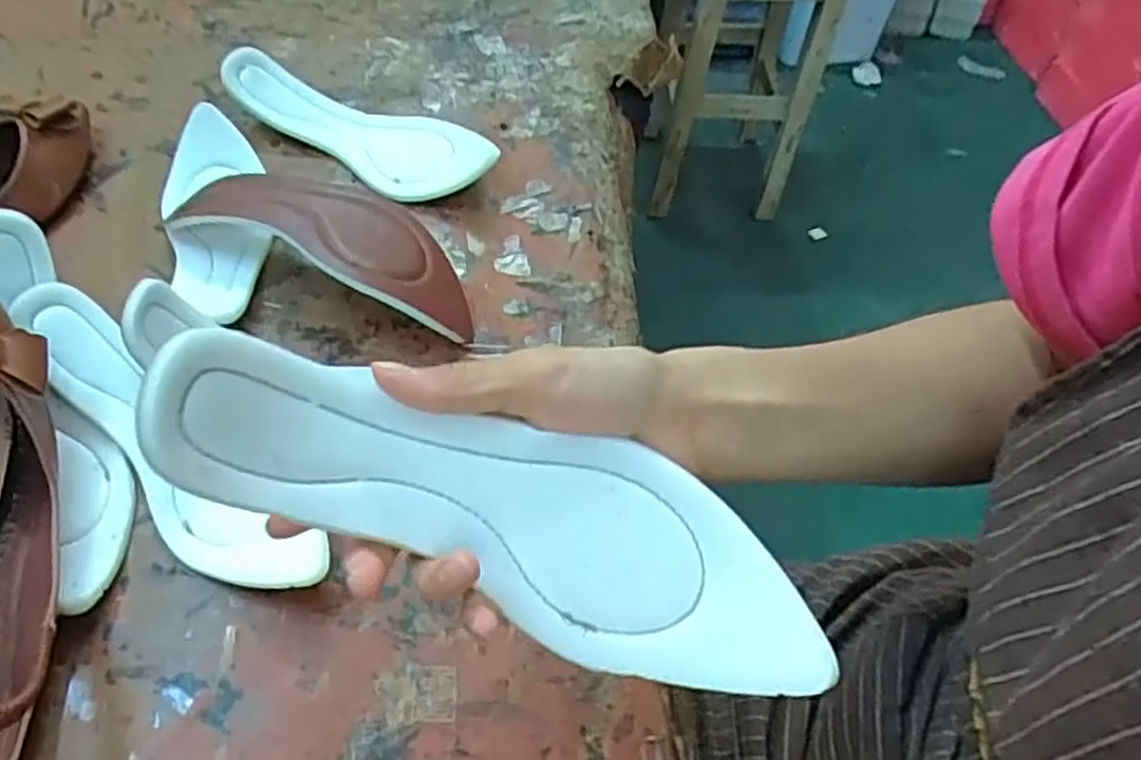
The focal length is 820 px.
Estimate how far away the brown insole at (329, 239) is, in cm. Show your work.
Endpoints: (167, 219), (475, 334)
Physical size: about 22.1 cm
Size in the image = sqrt((475 - 167)^2 + (334 - 219)^2) = 329 px
Distance from the camera = focal length * physical size / size in the image = 820 * 22.1 / 329 = 55.1 cm
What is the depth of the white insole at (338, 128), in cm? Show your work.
Endpoints: (219, 67), (489, 169)
Physical size: about 22.6 cm
Size in the image = sqrt((489 - 219)^2 + (169 - 67)^2) = 289 px
Distance from the camera = focal length * physical size / size in the image = 820 * 22.6 / 289 = 64.1 cm
